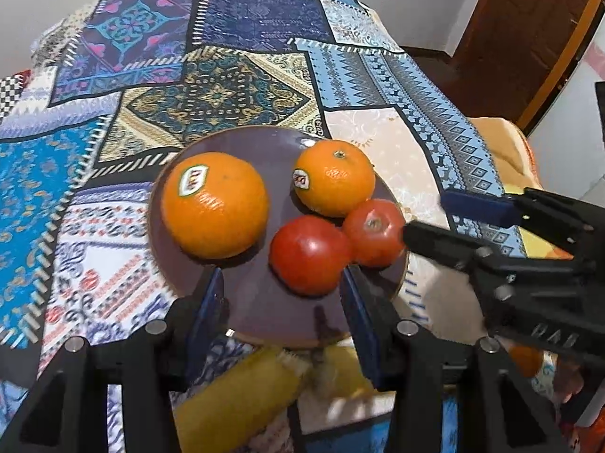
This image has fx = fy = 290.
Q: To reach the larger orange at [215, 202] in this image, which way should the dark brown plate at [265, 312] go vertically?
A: Up
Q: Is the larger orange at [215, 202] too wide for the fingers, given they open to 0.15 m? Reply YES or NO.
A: NO
